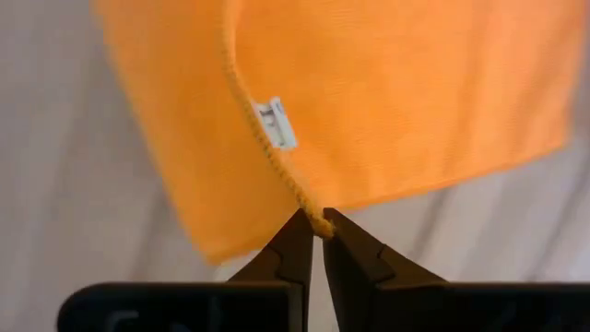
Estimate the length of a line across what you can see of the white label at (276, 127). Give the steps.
True size ~ 2.6 cm
Edges: (266, 103), (285, 148)
Apparent size = sqrt((285 - 266)**2 + (148 - 103)**2) = 49 px
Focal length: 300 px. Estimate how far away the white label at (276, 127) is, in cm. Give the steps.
Distance from the camera = focal length * true size / apparent size = 300 * 2.6 / 49 = 15.9 cm
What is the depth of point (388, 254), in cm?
7.0
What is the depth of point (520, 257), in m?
0.249
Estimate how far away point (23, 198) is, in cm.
14.2
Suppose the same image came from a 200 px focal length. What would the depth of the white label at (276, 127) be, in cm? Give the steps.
Distance from the camera = focal length * true size / apparent size = 200 * 2.6 / 49 = 10.6 cm
